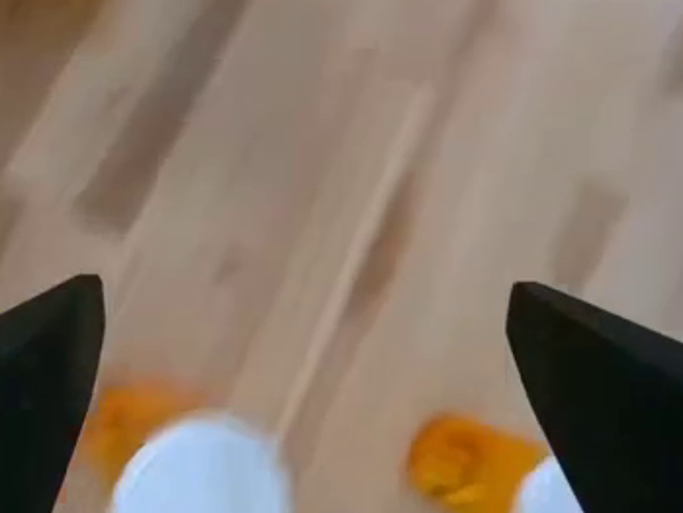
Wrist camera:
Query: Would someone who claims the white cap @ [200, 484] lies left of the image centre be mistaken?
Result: No
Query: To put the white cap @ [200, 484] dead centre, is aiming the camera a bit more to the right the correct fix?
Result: No
